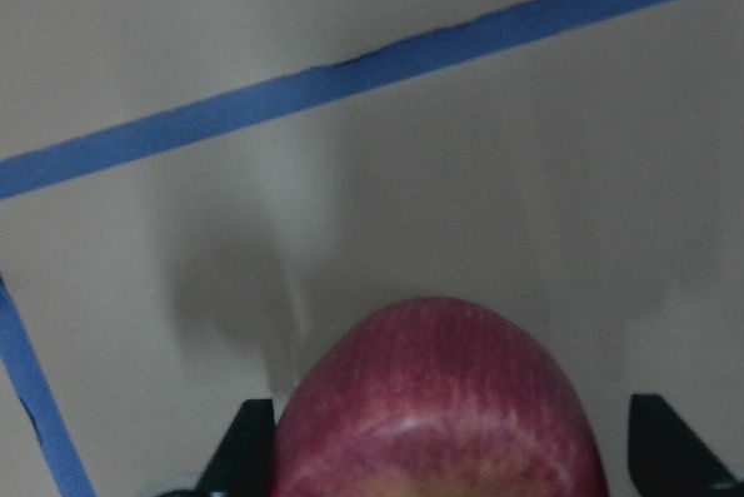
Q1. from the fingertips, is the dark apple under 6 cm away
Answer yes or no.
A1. Yes

